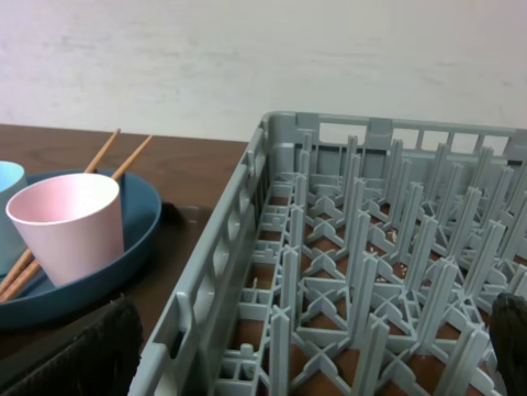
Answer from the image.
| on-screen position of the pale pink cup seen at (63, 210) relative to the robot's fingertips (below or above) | above |
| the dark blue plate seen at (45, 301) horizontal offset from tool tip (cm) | left: 18.6 |
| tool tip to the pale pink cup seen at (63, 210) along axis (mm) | 197 |
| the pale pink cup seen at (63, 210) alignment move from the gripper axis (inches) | left: 8.3, down: 2.6 |
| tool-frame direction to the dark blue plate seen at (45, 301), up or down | down |
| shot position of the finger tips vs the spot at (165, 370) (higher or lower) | higher |
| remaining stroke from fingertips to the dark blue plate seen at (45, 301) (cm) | 12.3 |
